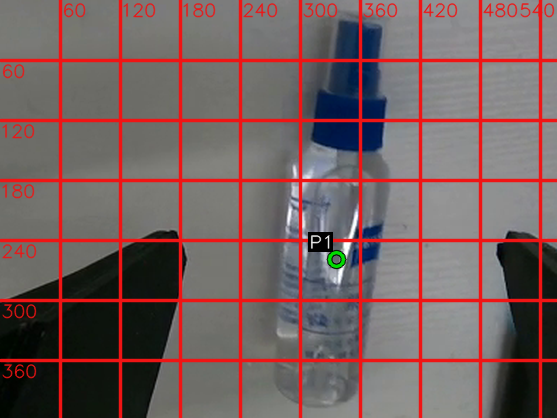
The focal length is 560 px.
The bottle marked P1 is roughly 32 mm across.
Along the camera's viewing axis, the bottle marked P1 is 176 mm out.
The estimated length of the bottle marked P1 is 131 mm.
